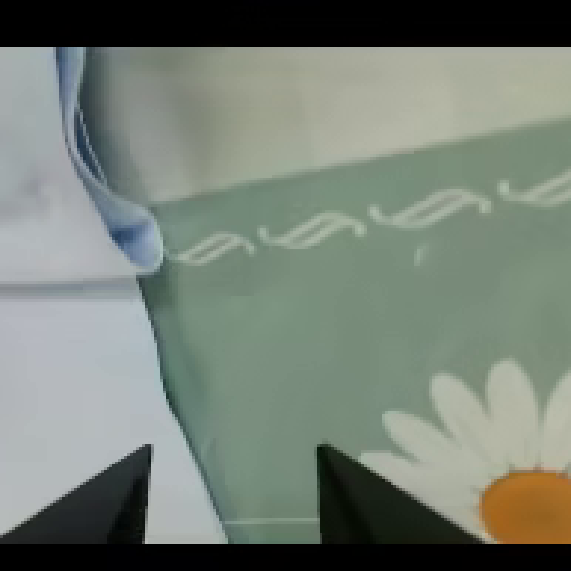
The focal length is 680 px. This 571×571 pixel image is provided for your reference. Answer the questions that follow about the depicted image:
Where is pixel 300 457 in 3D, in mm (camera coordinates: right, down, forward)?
(6, 68, 266)

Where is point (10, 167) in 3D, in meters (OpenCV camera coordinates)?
(-0.098, -0.042, 0.239)

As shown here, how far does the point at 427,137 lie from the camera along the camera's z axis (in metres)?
0.204

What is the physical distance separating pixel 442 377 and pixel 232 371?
77 millimetres

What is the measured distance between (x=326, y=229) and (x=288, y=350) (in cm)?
4.9

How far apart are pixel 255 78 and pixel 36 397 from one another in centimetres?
16.9

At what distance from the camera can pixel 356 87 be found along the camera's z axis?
202 millimetres

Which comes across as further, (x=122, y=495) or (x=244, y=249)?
(x=244, y=249)

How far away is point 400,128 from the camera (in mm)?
205

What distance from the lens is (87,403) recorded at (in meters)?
0.281

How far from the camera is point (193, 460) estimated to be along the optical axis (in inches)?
11.08

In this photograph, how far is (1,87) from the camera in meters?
0.225

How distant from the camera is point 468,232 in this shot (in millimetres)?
214

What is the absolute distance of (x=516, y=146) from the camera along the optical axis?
7.85 inches

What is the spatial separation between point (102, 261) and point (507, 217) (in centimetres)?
13.9

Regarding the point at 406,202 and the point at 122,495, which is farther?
the point at 406,202

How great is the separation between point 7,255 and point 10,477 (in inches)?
4.84

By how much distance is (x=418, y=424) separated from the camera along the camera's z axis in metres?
0.246

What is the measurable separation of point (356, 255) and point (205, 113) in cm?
6.6

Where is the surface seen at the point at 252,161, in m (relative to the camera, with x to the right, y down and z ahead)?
(-0.010, -0.039, 0.219)
